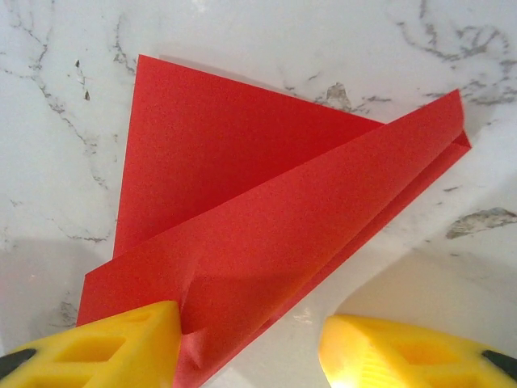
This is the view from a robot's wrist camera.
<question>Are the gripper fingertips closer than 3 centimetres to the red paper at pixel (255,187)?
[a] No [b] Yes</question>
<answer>a</answer>
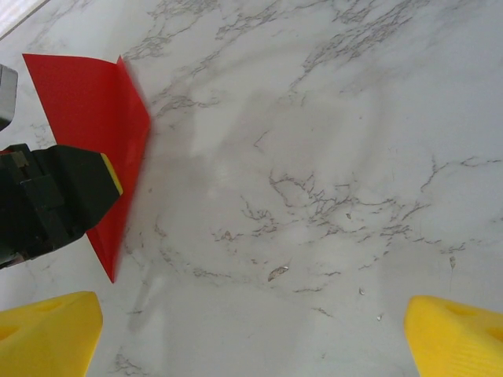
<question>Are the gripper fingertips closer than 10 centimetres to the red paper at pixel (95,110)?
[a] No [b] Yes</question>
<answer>a</answer>
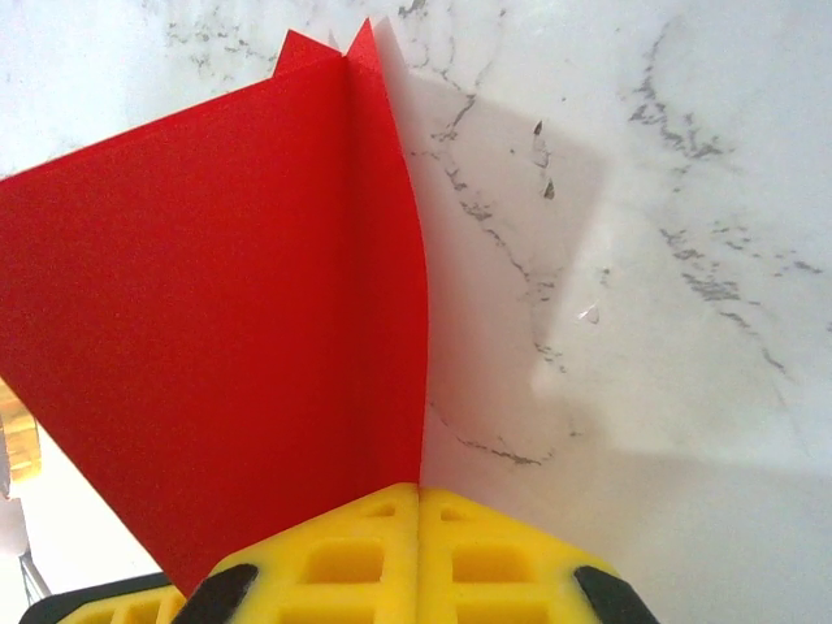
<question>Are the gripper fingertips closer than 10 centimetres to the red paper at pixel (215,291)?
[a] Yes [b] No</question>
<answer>a</answer>
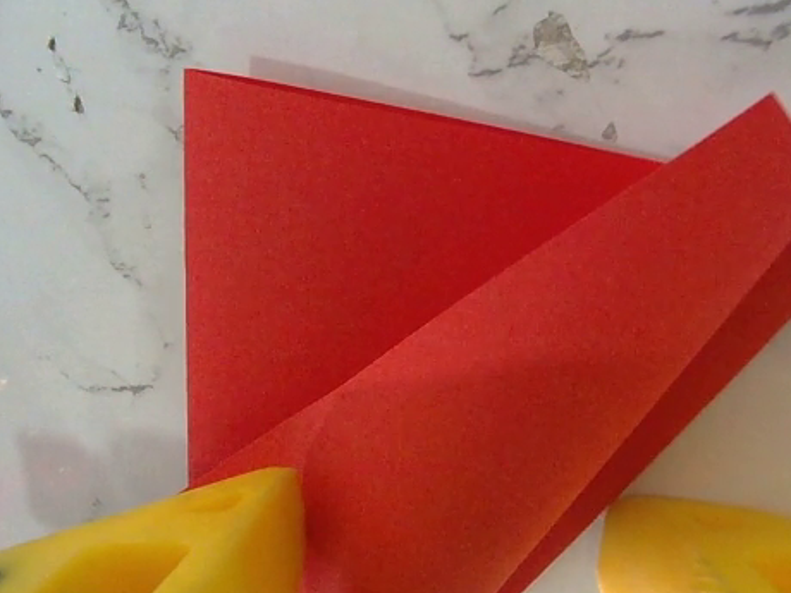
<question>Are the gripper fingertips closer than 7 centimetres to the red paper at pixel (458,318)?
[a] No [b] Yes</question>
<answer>b</answer>
